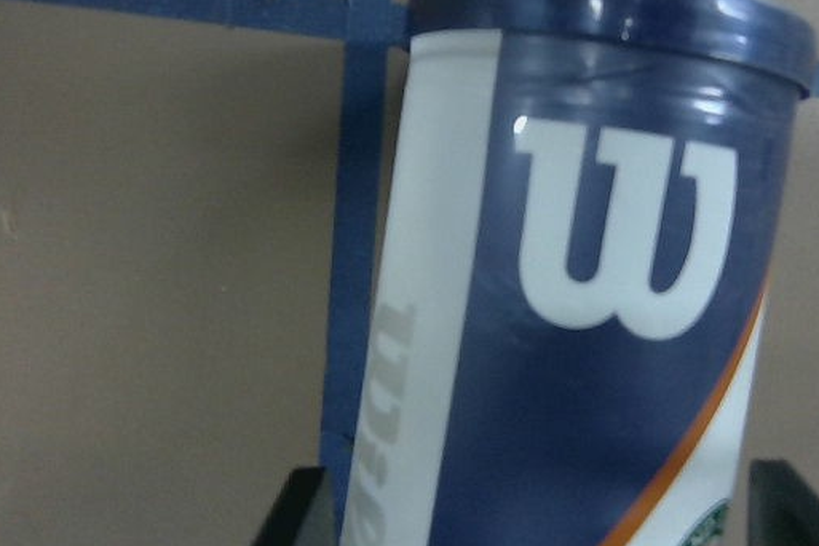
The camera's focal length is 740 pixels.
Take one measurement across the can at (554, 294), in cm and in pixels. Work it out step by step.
Actual size ≈ 6.5 cm
Opposite edges: (381, 272), (759, 320)
Apparent size = √((759 − 381)² + (320 − 272)²) = 381 px
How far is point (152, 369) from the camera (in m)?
0.17
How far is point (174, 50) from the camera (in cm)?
16.3
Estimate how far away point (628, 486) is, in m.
0.11
